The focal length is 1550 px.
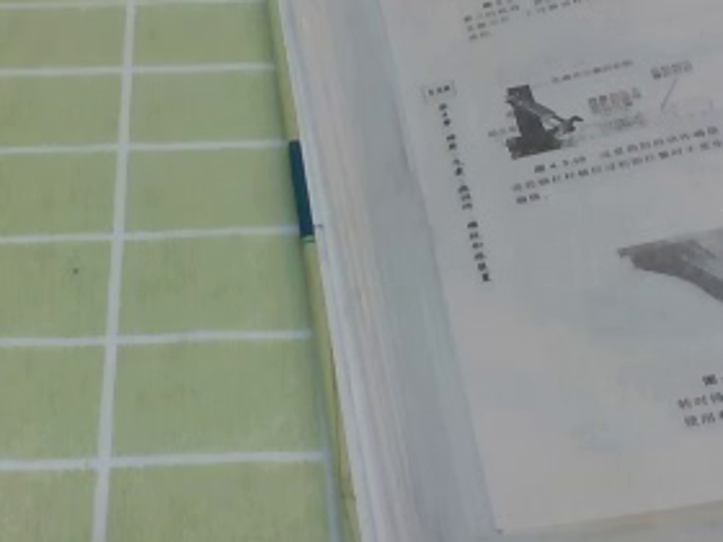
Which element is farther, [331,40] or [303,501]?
[331,40]

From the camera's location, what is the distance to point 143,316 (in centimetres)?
38.6

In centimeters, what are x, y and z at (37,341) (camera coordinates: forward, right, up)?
(37.8, -7.9, -1.7)

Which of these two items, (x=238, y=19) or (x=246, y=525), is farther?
(x=238, y=19)

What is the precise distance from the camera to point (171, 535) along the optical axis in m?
0.330

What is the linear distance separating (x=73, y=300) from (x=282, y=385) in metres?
0.063

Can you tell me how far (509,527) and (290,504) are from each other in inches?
1.91

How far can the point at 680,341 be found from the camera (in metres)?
0.347

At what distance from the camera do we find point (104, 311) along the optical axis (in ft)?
1.272

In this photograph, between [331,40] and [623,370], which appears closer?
[623,370]

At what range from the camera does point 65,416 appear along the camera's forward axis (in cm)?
35.8

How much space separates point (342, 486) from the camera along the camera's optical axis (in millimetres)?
337

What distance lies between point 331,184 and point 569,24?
92 mm

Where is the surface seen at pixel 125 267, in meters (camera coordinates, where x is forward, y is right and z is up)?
(0.401, -0.061, 0.001)

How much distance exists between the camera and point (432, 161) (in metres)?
0.421

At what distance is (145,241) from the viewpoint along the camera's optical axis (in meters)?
0.410

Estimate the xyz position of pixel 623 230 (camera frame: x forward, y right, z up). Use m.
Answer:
(0.380, 0.063, 0.010)

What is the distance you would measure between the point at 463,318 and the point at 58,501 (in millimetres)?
103

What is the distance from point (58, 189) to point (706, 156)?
0.173 m

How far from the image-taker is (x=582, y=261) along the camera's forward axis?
375 mm

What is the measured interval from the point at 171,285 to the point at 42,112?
93mm
